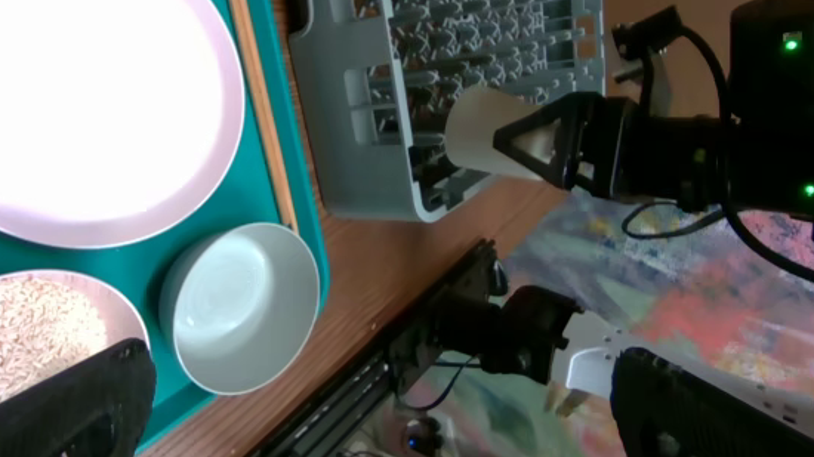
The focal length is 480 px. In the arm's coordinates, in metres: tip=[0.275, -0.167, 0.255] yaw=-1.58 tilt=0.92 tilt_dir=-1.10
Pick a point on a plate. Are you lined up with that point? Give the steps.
Plate: pixel (65, 76)
Spot straight below the gripper: (34, 228)
Error right in the picture: about 0.021 m
Error up in the picture: about 0.085 m
Picture right, in the arm's axes = (cos(yaw), sin(yaw)) = (cos(-1.58), sin(-1.58)) = (-0.009, -1.000)
Picture up, in the arm's axes = (-sin(yaw), cos(yaw)) = (1.000, -0.009)
Move = error right * picture right + error up * picture up = 0.021 * (-0.009, -1.000) + 0.085 * (1.000, -0.009) = (0.085, -0.022) m
Goal = tip + move = (0.275, -0.167) + (0.085, -0.022) = (0.360, -0.189) m
Length of the move = sqrt(0.085^2 + (-0.022)^2) = 0.088 m
Lined up (within 0.02 m)? 0.088 >= 0.02, so no
